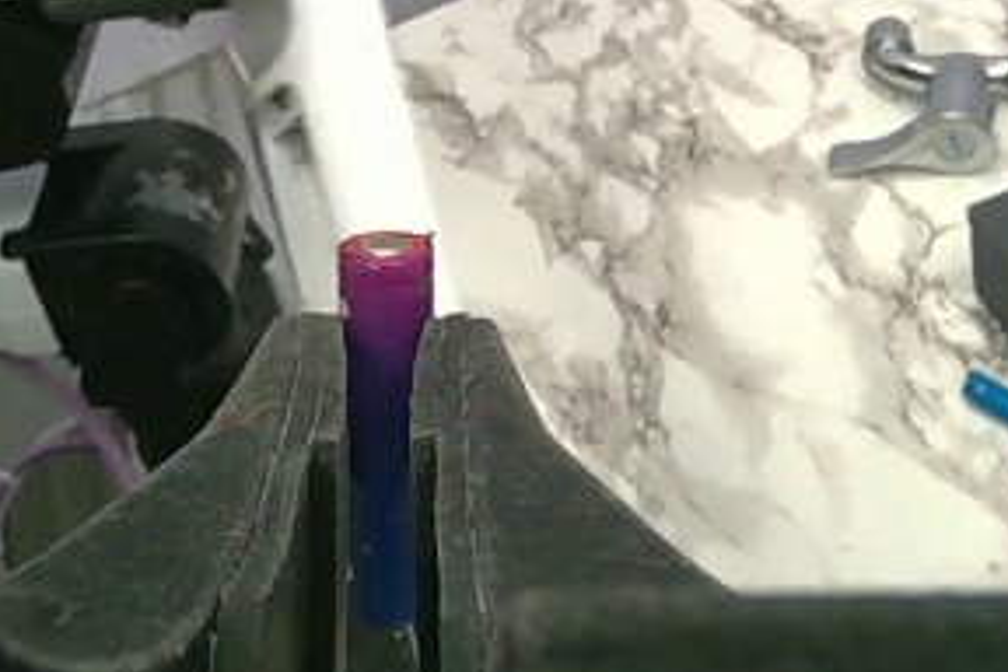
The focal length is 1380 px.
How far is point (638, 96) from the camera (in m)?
0.66
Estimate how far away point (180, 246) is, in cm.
45.9
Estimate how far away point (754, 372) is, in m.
0.51
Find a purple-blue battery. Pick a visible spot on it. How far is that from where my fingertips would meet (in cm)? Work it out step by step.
Where the fingertips would meet: at (394, 354), depth ~ 14.9 cm
Purple-blue battery: at (383, 267), depth ~ 14.1 cm
Forward = object depth - fingertip depth = 14.1 - 14.9 = -0.8 cm
Right of the fingertips ~ -0.1 cm
Down from the fingertips ~ -1.0 cm
Total distance = sqrt(forward**2 + right**2 + down**2) = sqrt((-0.8)**2 + (-0.1)**2 + (-1.0)**2) = 1.3 cm
